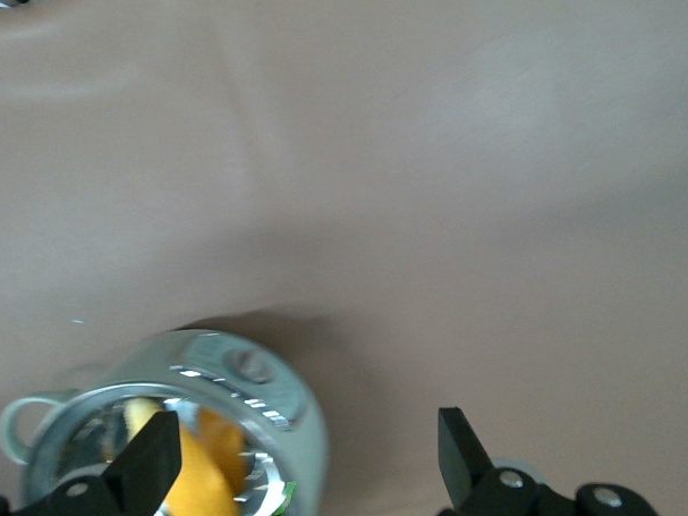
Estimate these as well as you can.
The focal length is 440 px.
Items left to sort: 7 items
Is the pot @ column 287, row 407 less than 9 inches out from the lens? No.
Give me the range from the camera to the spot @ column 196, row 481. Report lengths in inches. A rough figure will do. 15 inches.
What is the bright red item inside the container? It's yellow, not red.
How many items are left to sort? 7 items.
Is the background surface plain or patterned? Plain, with faint creases.
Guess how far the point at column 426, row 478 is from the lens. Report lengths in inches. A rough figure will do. 19 inches.
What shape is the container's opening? Round.
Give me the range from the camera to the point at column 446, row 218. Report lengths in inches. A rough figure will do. 17 inches.
